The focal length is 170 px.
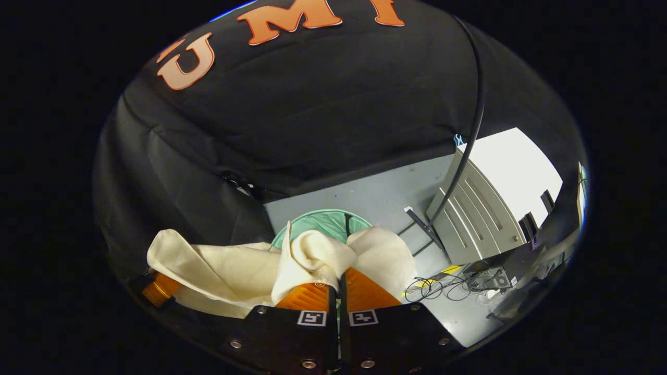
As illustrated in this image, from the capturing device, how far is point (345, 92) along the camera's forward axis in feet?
1.964

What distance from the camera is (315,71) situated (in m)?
0.487

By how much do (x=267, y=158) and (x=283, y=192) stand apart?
33.0cm

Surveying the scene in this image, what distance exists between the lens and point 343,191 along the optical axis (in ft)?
3.896

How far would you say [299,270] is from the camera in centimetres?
11.4

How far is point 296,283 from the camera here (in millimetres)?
110

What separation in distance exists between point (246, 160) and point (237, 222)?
400 millimetres

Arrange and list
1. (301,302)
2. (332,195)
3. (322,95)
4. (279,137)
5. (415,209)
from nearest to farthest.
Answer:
1. (301,302)
2. (322,95)
3. (279,137)
4. (415,209)
5. (332,195)

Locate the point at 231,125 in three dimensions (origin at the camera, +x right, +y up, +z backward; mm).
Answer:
(-457, 332, -576)

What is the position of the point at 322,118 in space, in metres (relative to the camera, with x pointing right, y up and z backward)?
(-0.057, 0.379, -0.694)

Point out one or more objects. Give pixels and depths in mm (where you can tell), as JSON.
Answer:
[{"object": "floor", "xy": [375, 198], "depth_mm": 1106}, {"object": "pale cabinet", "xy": [489, 203]}, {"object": "cream cloth", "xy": [229, 266]}]

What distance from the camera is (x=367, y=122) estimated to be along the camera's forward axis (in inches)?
29.71

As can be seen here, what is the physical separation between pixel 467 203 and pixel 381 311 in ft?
2.009

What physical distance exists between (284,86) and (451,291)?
1489 millimetres

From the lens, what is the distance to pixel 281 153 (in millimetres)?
785

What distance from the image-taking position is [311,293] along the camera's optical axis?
0.301 feet

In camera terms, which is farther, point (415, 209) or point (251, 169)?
point (415, 209)

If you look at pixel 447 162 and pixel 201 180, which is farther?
pixel 447 162
